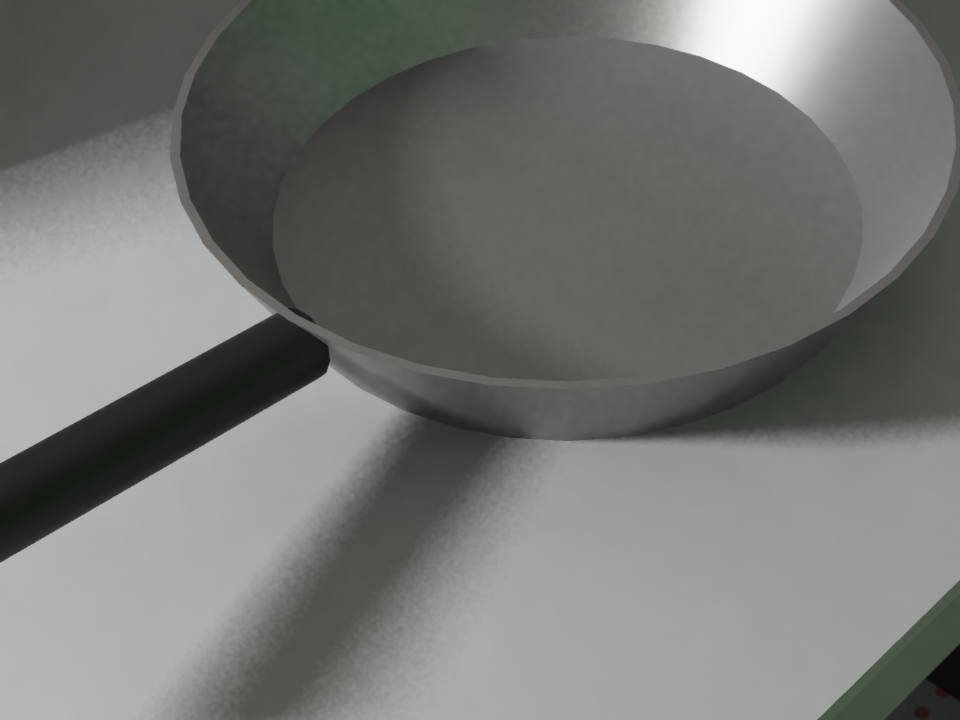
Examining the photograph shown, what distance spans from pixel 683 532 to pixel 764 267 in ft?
0.355

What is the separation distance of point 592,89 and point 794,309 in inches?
4.88

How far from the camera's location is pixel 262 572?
62.7 cm

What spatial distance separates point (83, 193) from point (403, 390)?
16.0 cm

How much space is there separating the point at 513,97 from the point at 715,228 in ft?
0.305

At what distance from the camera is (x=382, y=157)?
29.43 inches

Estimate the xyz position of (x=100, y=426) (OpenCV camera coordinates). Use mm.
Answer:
(-97, 17, 589)

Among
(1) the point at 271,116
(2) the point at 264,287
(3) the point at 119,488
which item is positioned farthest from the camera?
(1) the point at 271,116

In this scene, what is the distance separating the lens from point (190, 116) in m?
0.705

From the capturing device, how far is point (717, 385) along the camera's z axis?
0.631 m

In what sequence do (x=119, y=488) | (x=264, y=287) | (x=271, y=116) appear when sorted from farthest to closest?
(x=271, y=116)
(x=264, y=287)
(x=119, y=488)

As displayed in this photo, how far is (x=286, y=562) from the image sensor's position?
2.066 ft

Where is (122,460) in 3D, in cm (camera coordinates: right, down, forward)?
(-9.1, 2.6, 58.7)

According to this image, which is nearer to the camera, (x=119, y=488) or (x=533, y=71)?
(x=119, y=488)

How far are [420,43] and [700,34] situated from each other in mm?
95

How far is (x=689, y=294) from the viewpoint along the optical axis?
0.696 m

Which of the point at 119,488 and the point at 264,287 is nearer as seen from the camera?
the point at 119,488

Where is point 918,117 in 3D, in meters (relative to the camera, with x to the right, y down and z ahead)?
(0.135, -0.075, 0.708)

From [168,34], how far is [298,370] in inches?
8.69

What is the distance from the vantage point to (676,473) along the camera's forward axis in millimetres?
649

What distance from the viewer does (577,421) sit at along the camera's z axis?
640 millimetres

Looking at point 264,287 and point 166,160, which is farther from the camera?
point 166,160

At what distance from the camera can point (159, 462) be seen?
23.56 inches
